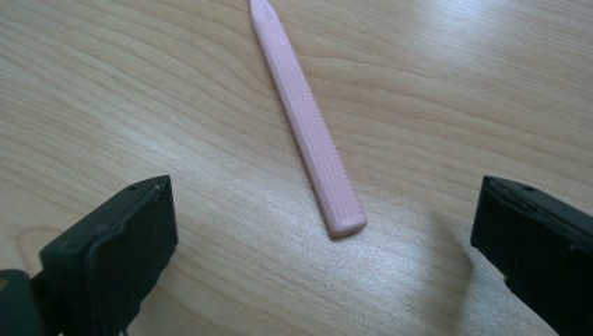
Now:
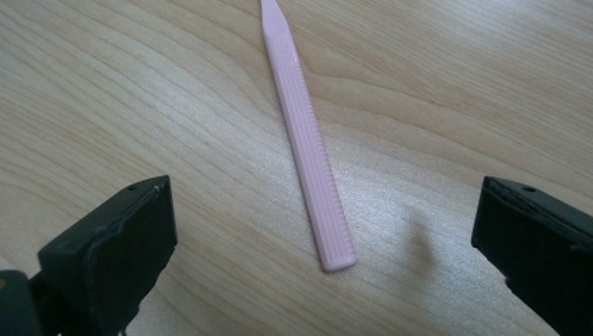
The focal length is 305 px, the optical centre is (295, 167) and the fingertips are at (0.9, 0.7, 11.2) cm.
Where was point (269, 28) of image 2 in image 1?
[258, 15]
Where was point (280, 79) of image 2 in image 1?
[272, 57]
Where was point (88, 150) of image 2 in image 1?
[70, 135]
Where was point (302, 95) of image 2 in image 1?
[296, 71]
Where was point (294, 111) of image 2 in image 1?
[289, 84]
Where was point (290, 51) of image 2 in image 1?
[280, 33]
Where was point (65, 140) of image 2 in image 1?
[44, 126]
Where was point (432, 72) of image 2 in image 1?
[419, 50]
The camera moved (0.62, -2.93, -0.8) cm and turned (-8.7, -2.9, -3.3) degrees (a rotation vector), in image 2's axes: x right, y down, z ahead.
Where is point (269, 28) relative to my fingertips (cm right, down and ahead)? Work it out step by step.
Match in image 1: (258, 15)
Lens distortion: small
Without the rotation = (258, 15) rotated by (8.7, 2.9, 3.3) degrees = (282, -49)
Parallax in y = -49 − 28 = -77 px
Pixels from centre = -49 − 167 = -216 px
Depth = (focal length × move down − pixels from centre × move ahead) / parallax = (305 × (-2.93) − (-216) × (-0.8)) / (-77) = (-893.65 − 172.8) / (-77) = -1066.45 / (-77) = 13.9 cm
Right of the camera = (x − centre x) × depth / focal length = (269 − 295) × 13.9 / 305 = -1.2 cm
Down from the camera = (y − centre y) × depth / focal length = (28 − 167) × 13.9 / 305 = -6.3 cm
From the fingertips = (right, down, depth) − fingertips = (-1.2, -6.3, 13.9) − (0.9, 0.7, 11.2) = (-2.1, -7.0, 2.7) cm
Between the fingers? no
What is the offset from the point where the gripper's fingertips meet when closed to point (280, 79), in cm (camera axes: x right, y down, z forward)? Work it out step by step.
Match in image 1: (272, 57)
Lens distortion: small
Without the rotation = (272, 57) rotated by (8.7, 2.9, 3.3) degrees = (295, 1)
Parallax in y = 1 − 79 = -78 px
Pixels from centre = 1 − 167 = -166 px
Depth = (focal length × move down − pixels from centre × move ahead) / parallax = (305 × (-2.93) − (-166) × (-0.8)) / (-78) = (-893.65 − 132.8) / (-78) = -1026.45 / (-78) = 13.2 cm
Right of the camera = (x − centre x) × depth / focal length = (280 − 295) × 13.2 / 305 = -0.6 cm
Down from the camera = (y − centre y) × depth / focal length = (79 − 167) × 13.2 / 305 = -3.8 cm
From the fingertips = (right, down, depth) − fingertips = (-0.6, -3.8, 13.2) − (0.9, 0.7, 11.2) = (-1.5, -4.5, 2.0) cm
Between the fingers? no
